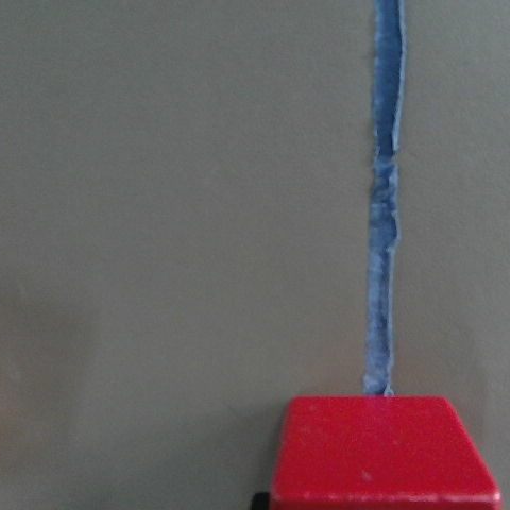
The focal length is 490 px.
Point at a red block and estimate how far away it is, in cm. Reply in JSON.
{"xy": [355, 452], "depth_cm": 10.8}
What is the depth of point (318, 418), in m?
0.127
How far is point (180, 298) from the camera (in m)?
0.151
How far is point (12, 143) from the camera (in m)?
0.145
